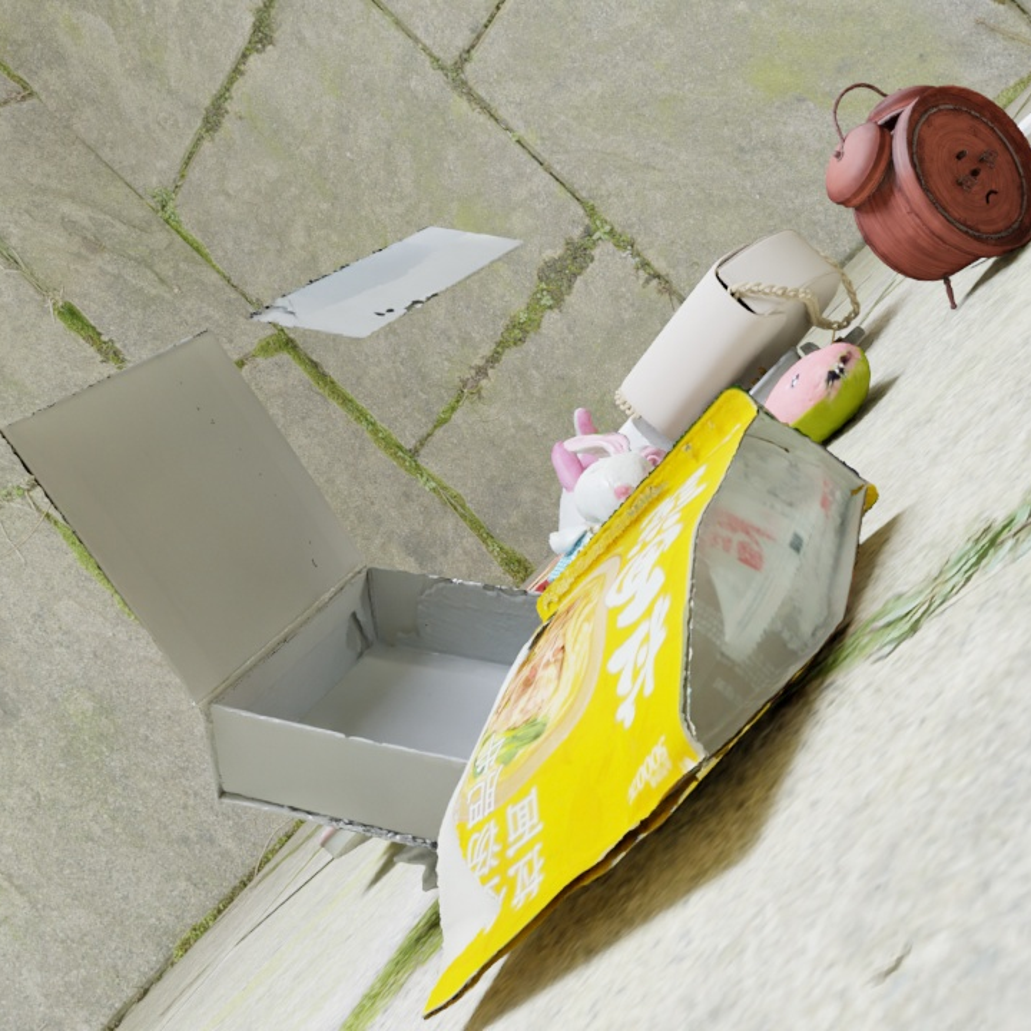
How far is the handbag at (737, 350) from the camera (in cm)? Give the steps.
Edges: (618, 406), (832, 261)
Real size ≈ 23.8 cm
Apparent size = sqrt((832 - 618)^2 + (406 - 261)^2) = 258 px
Focal length ≈ 1310 px
Distance = focal length * real size / apparent size = 1310 * 23.8 / 258 = 120.8 cm
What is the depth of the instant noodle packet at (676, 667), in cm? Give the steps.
Edges: (876, 498), (428, 998)
Real size ≈ 25.1 cm
Apparent size = sqrt((876 - 428)^2 + (998 - 498)^2) = 671 px
Distance = focal length * real size / apparent size = 1310 * 25.1 / 671 = 49.0 cm
